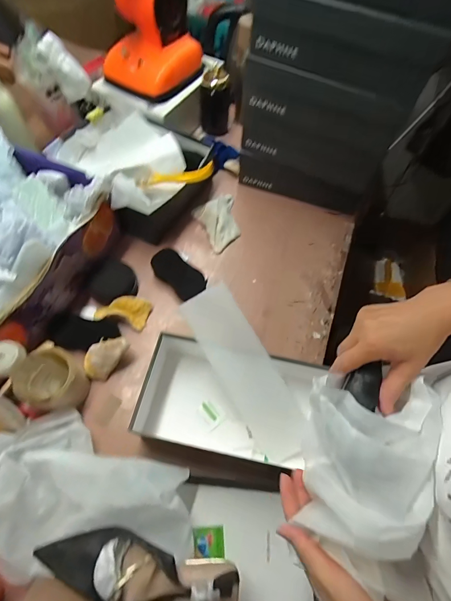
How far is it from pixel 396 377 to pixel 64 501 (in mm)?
452

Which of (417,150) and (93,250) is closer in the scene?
(93,250)

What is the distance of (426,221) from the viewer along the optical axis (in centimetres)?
110.6

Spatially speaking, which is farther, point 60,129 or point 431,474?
point 60,129

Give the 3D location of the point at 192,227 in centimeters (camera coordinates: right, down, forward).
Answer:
(-7.7, -17.0, 74.3)

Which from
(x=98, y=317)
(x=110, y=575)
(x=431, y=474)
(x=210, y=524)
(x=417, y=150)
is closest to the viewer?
(x=431, y=474)

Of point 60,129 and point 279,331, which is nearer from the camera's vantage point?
point 279,331

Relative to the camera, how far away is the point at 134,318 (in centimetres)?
61.1

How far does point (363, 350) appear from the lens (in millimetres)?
341

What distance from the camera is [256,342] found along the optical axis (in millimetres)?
497

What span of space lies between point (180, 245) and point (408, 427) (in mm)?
586

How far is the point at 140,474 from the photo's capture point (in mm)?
425

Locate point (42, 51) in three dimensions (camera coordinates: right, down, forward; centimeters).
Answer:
(-36.5, -49.7, 63.7)

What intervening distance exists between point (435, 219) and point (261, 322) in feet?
2.808

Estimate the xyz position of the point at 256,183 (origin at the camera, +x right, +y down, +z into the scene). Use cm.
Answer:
(7.5, -28.5, 77.7)

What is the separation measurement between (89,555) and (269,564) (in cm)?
24.9

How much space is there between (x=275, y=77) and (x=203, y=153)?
231 millimetres

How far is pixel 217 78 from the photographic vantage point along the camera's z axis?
771 mm

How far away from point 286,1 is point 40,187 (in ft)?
1.581

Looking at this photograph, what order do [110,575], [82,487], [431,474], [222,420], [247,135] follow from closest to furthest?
[431,474] < [110,575] < [82,487] < [222,420] < [247,135]

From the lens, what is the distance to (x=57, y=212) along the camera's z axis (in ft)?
1.852

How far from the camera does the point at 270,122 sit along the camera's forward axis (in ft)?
2.088

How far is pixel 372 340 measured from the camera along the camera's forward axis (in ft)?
1.107
